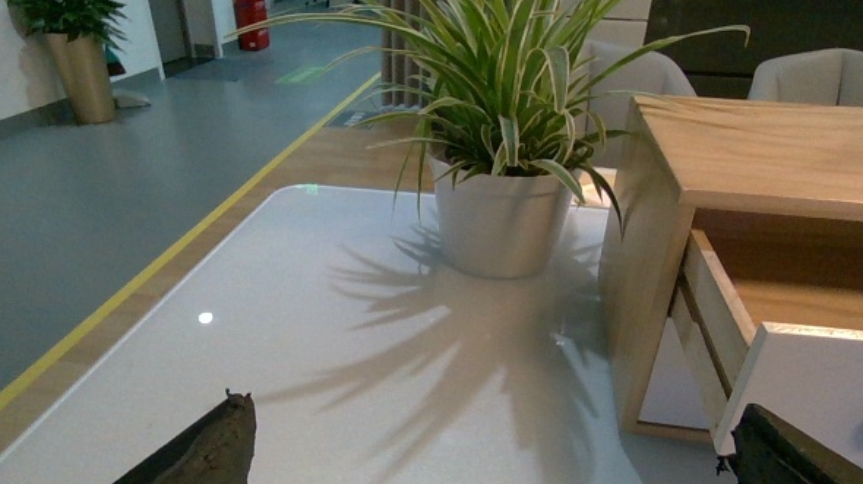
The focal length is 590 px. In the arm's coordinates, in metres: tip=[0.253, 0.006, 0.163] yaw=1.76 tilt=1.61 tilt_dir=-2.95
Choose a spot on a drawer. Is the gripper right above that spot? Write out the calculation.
Drawer: at (790, 303)
Where the gripper would land: below the picture
Gap right in the picture ≈ 0.231 m
Gap up in the picture ≈ 0.261 m
Picture right, in the arm's axes = (cos(yaw), sin(yaw)) = (cos(1.76), sin(1.76)) = (-0.188, 0.982)
Picture up, in the arm's axes = (-sin(yaw), cos(yaw)) = (-0.982, -0.188)
Move = gap right · picture right + gap up · picture up = 0.231 · (-0.188, 0.982) + 0.261 · (-0.982, -0.188) = (-0.300, 0.178) m
Target = tip + move = (0.253, 0.006) + (-0.300, 0.178) = (-0.047, 0.184) m
Distance to move = √((-0.300)² + 0.178²) = 0.349 m
Lined up (within 0.02 m)? 0.349 ≥ 0.02, so no
